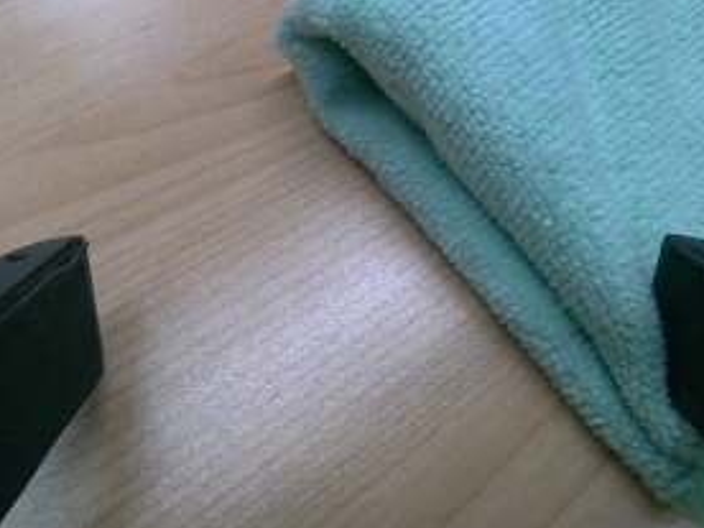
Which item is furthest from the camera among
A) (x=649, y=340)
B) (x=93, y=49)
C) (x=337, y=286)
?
(x=93, y=49)

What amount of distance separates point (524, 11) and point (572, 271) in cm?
4.5

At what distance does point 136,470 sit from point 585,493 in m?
0.074

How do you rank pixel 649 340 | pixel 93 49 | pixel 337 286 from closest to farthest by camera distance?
pixel 649 340
pixel 337 286
pixel 93 49

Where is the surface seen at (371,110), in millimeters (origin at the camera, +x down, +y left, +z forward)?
(-29, -4, 104)

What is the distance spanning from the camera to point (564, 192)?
0.087 metres

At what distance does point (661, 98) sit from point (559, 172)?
3.3 centimetres

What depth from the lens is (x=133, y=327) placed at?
99 millimetres

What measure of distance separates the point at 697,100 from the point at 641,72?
1.2cm

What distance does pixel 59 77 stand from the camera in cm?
12.1

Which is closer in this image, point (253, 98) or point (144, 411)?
point (144, 411)

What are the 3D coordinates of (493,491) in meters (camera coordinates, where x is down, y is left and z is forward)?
(0.038, -0.023, 0.092)

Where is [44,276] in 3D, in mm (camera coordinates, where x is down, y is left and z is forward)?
(2, 40, 70)

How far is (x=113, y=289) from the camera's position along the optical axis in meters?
0.101

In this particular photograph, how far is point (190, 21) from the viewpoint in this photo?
0.132 metres

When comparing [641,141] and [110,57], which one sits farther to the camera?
[110,57]

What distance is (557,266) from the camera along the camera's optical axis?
88mm

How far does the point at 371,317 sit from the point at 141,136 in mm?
63

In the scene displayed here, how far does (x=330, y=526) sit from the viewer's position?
0.088 metres

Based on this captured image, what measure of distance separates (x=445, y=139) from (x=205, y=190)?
5.0 centimetres

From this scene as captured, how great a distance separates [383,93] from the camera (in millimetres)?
105

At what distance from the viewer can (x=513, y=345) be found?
101mm

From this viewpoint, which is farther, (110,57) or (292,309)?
(110,57)
